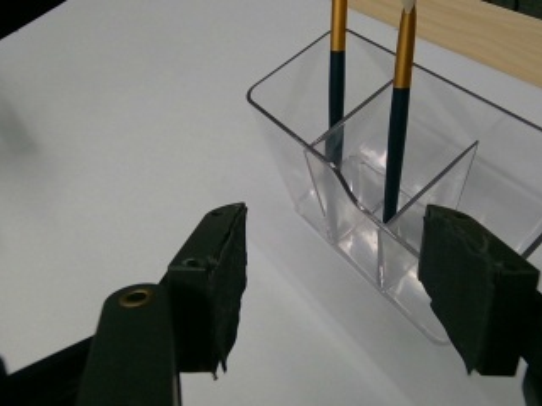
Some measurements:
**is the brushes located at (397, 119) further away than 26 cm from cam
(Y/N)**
N.

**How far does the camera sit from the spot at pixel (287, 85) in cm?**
17.9

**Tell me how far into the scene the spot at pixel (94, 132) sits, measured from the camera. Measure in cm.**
35.7

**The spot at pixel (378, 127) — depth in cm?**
17.4

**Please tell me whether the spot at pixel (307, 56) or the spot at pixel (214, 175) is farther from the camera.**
spot at pixel (214, 175)

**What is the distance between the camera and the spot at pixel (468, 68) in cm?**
27.8

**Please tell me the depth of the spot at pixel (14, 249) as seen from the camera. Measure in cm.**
30.8

